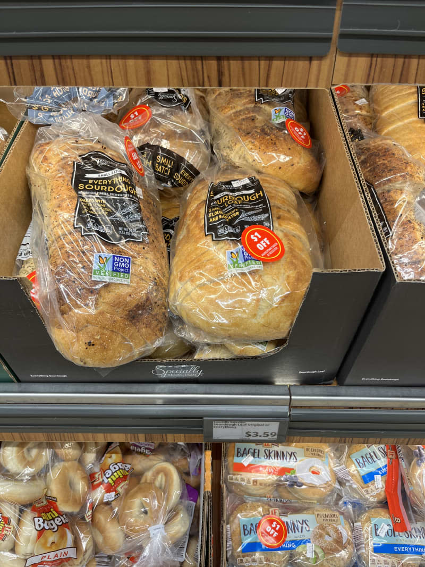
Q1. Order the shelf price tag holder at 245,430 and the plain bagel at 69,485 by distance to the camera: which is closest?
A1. shelf price tag holder

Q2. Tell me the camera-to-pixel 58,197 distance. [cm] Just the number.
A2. 57.9

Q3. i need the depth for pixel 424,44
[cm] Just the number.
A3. 45.4

